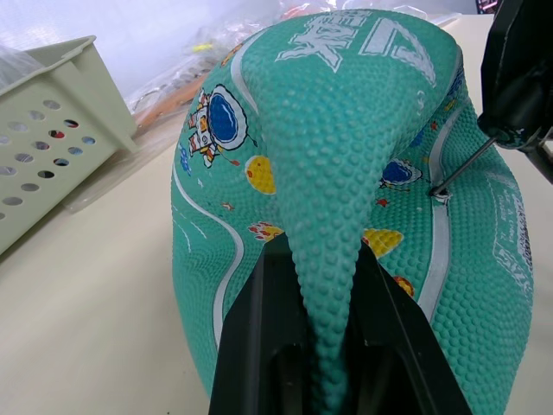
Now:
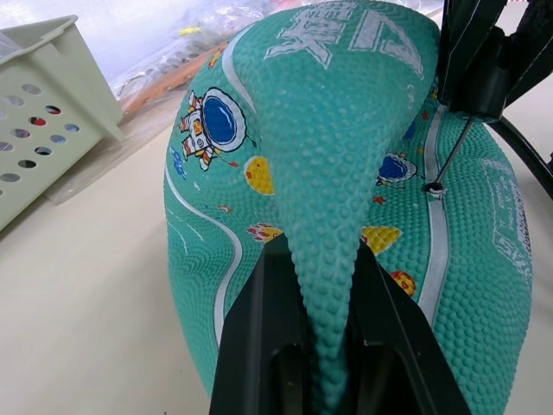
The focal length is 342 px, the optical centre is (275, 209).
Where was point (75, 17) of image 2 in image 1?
[94, 37]
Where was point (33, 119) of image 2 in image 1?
[53, 132]
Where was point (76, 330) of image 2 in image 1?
[87, 332]
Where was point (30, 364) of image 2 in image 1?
[43, 363]
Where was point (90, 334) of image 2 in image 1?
[100, 335]
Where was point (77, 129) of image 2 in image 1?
[93, 141]
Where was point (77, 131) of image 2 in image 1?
[93, 144]
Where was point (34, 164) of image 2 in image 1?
[52, 175]
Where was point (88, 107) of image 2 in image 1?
[104, 121]
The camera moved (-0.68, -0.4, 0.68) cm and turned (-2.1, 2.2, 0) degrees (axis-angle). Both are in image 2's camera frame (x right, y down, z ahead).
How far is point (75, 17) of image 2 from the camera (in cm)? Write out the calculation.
In image 1: (94, 37)
Lens distortion: small
With the camera's turn undone = (94, 37) rotated by (2.1, -2.2, 0) degrees = (73, 17)
Parallax in x = 73 − 75 = -2 px, too small to triangulate
Estimated depth ≈ 33.0 cm
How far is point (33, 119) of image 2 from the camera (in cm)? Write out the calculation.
In image 1: (53, 132)
Lens distortion: small
With the camera's turn undone = (53, 132) rotated by (2.1, -2.2, 0) degrees = (32, 116)
Parallax in y = 116 − 119 = -3 px, too small to triangulate
Estimated depth ≈ 30.6 cm
